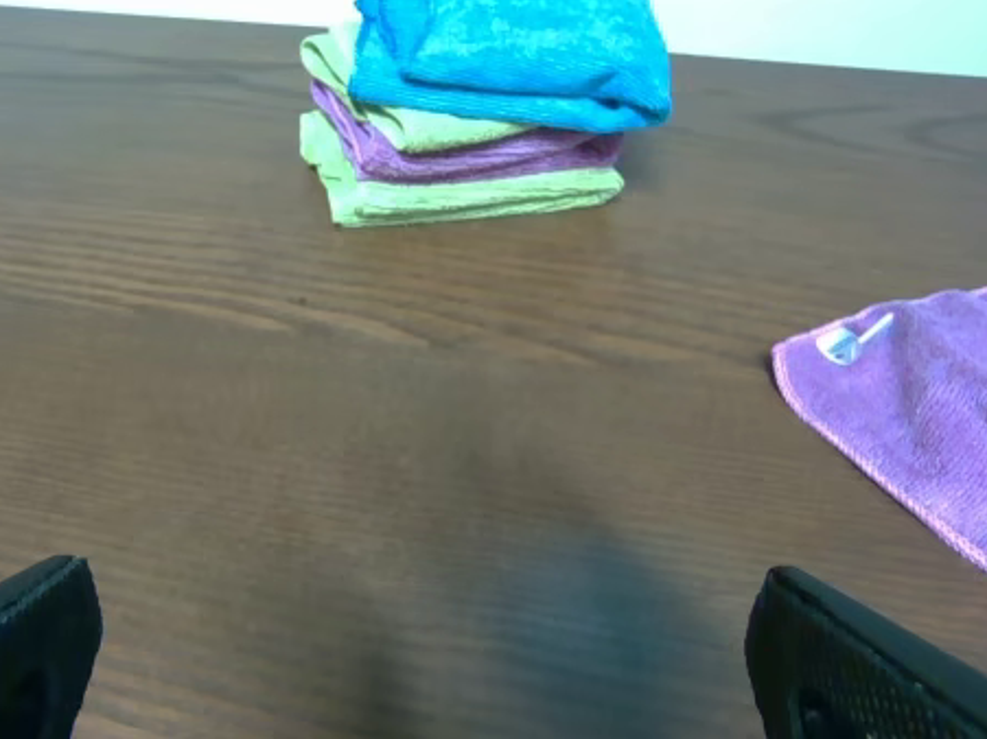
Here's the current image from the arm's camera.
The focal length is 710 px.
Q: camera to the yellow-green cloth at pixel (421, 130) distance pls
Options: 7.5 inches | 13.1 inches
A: 13.1 inches
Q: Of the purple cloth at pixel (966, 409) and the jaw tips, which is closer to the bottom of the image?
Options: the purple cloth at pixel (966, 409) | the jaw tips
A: the jaw tips
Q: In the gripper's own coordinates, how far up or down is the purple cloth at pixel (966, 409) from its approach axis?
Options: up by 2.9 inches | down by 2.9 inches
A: down by 2.9 inches
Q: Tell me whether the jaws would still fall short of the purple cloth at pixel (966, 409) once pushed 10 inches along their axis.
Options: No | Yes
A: No
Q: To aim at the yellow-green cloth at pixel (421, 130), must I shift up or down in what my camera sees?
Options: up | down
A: up
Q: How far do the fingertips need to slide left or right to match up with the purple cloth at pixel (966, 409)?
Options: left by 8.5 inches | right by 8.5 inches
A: right by 8.5 inches
